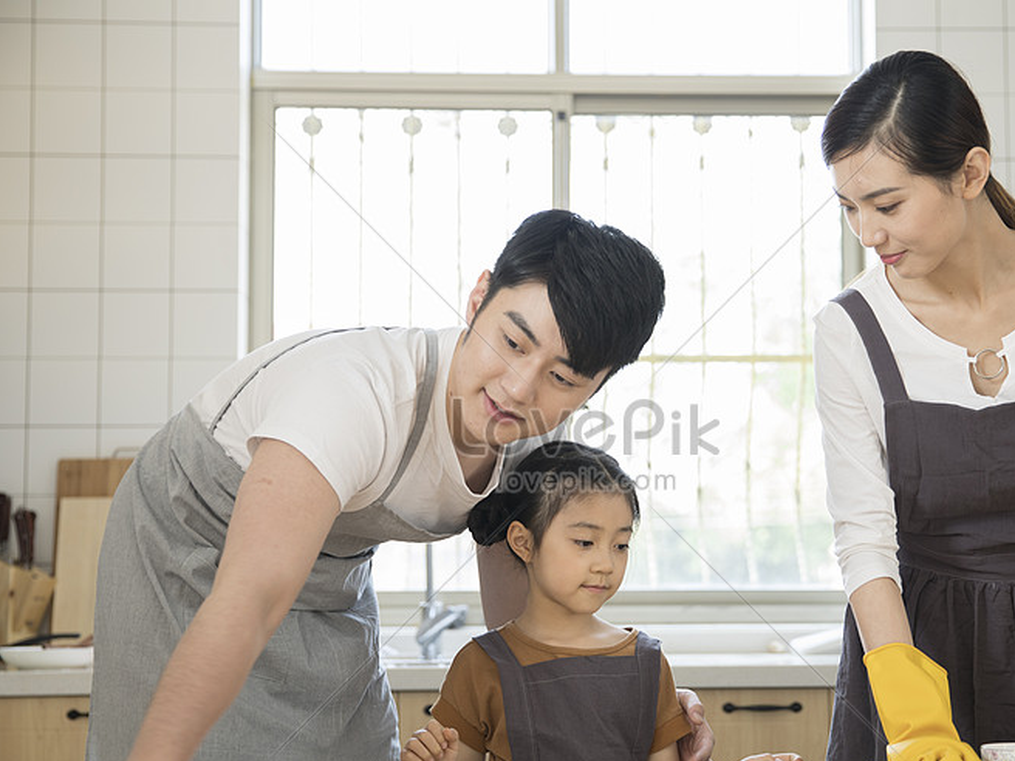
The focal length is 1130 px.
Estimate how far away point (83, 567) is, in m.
2.244
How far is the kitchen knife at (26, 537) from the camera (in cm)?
227.0
